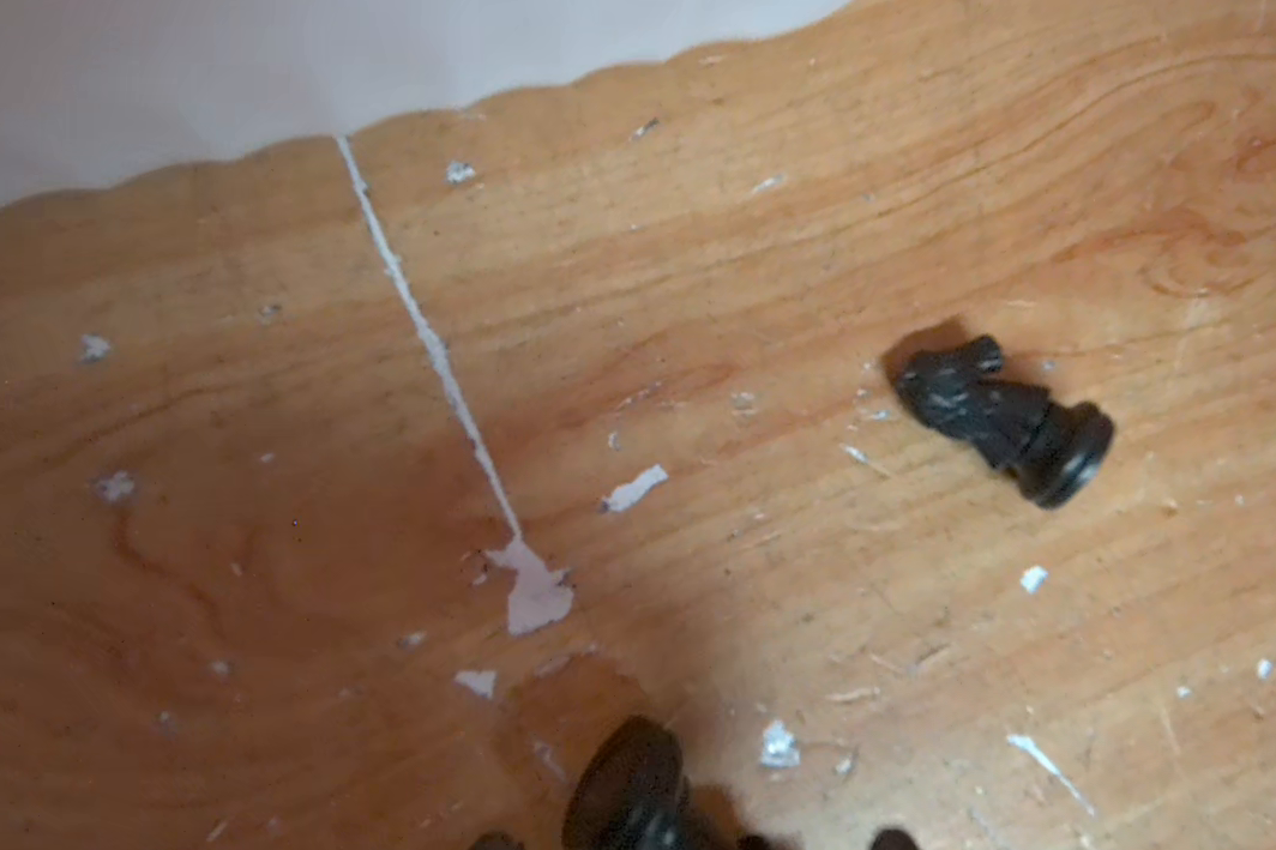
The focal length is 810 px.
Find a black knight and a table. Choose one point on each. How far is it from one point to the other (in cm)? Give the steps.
Black knight: at (1004, 426), depth ~ 12.7 cm
Table: at (1267, 96), depth ~ 15.6 cm
Difference across the image ~ 8.5 cm
Depth difference = 15.6 - 12.7 = 2.9 cm
Distance = sqrt(difference across the image**2 + depth difference**2) = sqrt(8.5**2 + 2.9**2) = 9.0 cm
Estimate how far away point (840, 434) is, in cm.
13.1
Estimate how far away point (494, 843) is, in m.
0.090
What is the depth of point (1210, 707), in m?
0.139
